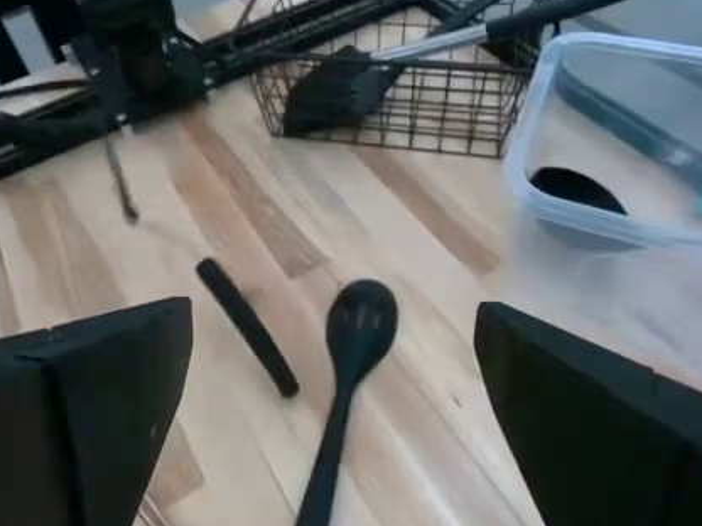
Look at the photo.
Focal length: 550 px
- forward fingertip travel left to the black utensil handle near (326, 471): 7.5 inches
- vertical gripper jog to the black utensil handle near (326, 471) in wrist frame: 8.8 inches down
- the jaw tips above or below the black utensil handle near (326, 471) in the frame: above
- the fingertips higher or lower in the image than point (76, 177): lower
